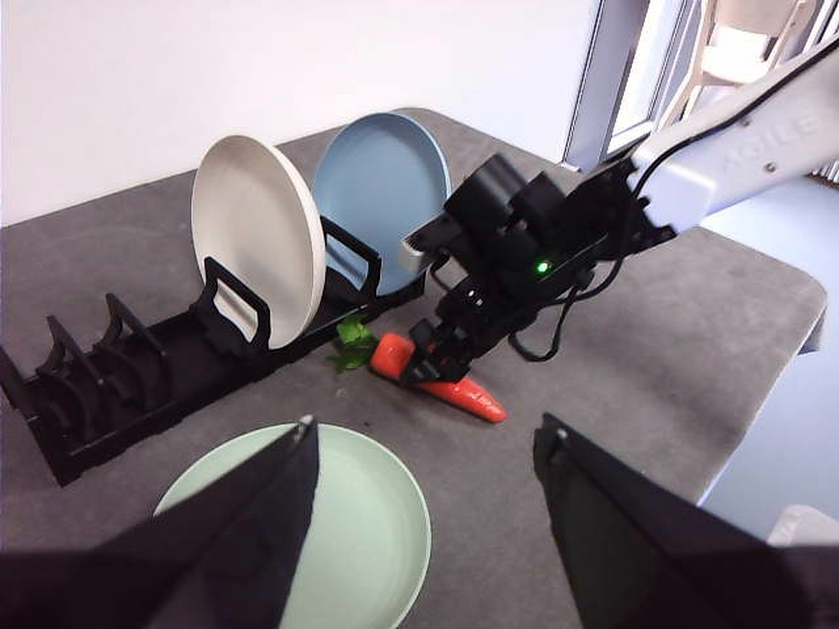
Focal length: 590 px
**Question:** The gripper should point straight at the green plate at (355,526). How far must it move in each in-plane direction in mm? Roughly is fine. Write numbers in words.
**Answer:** Left: fifty-seven millimetres, down: two hundred forty-three millimetres

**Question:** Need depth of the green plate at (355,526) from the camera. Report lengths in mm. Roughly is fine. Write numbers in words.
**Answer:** Four hundred sixty-two millimetres

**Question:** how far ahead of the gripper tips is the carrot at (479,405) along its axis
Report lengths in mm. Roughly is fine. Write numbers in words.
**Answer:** Three hundred sixty-eight millimetres

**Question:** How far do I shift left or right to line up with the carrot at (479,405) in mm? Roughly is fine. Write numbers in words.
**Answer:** Right: forty-six millimetres

